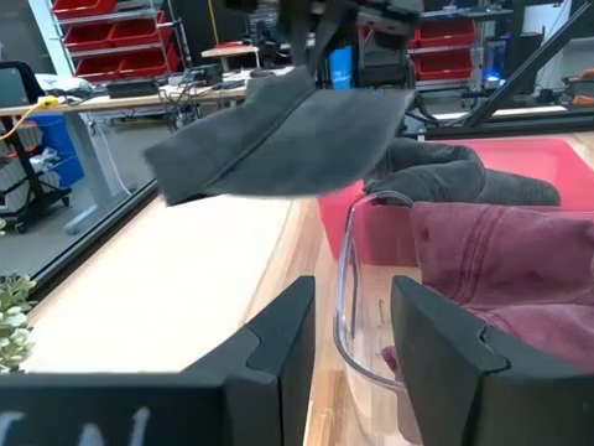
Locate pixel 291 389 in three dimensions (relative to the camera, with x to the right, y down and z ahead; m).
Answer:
(-0.001, 0.029, 0.069)

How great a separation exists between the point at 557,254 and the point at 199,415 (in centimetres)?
23.8

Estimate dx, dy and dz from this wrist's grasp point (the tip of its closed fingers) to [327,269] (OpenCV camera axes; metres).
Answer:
(0.015, 0.026, 0.292)

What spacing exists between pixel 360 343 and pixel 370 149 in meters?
0.14

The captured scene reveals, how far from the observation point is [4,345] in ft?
0.49

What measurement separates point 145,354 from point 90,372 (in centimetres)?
4.1

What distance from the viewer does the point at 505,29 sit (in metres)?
3.43

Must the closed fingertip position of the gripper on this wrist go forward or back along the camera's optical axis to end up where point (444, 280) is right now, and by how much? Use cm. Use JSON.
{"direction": "forward", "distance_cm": 14.5}

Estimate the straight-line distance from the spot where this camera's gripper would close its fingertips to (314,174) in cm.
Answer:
16.8

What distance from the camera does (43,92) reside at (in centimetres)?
256.5

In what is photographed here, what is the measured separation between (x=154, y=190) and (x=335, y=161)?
440 millimetres

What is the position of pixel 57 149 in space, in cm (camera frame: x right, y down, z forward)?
(-183.6, -56.6, 316.6)

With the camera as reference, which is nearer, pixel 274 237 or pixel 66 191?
pixel 274 237

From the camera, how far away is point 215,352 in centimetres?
6.6

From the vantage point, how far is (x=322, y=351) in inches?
11.98

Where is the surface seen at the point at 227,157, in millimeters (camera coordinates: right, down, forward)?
(-48, -45, 280)

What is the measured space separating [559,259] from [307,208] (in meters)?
0.34

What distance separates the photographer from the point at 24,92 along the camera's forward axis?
246.6 centimetres

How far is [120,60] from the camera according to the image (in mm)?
4517

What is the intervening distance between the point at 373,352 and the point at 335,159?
142 millimetres

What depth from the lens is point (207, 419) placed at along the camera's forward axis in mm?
35

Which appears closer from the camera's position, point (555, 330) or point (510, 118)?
point (555, 330)

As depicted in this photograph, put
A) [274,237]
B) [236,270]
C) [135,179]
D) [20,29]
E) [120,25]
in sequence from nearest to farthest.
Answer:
[236,270]
[274,237]
[135,179]
[20,29]
[120,25]

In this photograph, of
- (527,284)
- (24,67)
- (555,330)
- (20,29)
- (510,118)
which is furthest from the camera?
(20,29)

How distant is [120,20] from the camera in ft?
14.34

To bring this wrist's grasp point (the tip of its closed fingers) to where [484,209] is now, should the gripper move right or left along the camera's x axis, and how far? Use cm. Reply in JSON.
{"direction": "right", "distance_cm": 10.2}

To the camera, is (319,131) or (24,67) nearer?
(319,131)
